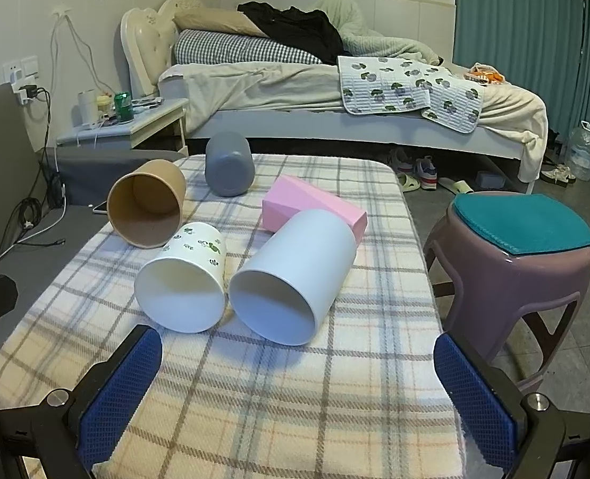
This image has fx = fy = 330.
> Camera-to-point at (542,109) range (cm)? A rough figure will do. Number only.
118
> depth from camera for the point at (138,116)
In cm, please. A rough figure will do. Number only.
107
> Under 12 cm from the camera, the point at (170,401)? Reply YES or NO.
NO
